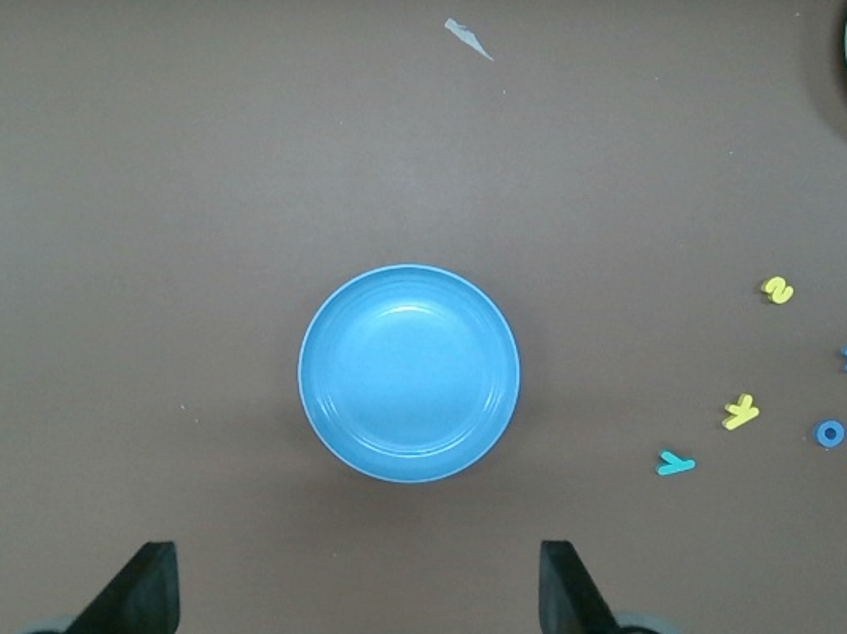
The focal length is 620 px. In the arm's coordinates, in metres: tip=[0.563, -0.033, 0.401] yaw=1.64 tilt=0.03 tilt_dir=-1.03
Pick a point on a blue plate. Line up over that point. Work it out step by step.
Blue plate: pixel (410, 367)
Where the gripper would land: (400, 346)
Offset right in the image ~ 0.009 m
Offset up in the image ~ -0.021 m
Image right, in the arm's axes = (cos(yaw), sin(yaw)) = (cos(1.64), sin(1.64)) = (-0.069, 0.998)
Image up, in the arm's axes = (-sin(yaw), cos(yaw)) = (-0.998, -0.069)
Move = offset right * image right + offset up * image up = 0.009 * (-0.069, 0.998) + (-0.021) * (-0.998, -0.069) = (0.020, 0.010) m
Target = tip + move = (0.563, -0.033) + (0.020, 0.010) = (0.583, -0.023) m
Length of the move = sqrt(0.020**2 + 0.010**2) = 0.022 m
Already lined up (within 0.02 m)? 0.022 >= 0.02, so no
